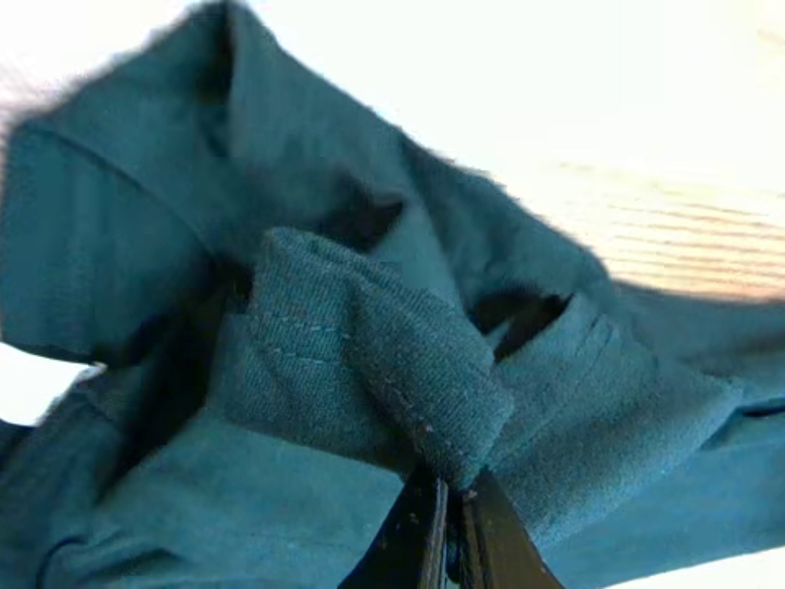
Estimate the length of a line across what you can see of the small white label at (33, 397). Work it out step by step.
Physical span ≈ 2.6 cm
Edges: (27, 426), (43, 357)
Span in the image = √((43 - 27)² + (426 - 357)²) = 71 px
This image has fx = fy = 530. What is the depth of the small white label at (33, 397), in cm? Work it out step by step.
Distance from the camera = focal length · physical span / span in the image = 530 · 2.6 / 71 = 19.4 cm
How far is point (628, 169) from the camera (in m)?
0.319
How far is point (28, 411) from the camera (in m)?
0.189
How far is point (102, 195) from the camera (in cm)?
18.9
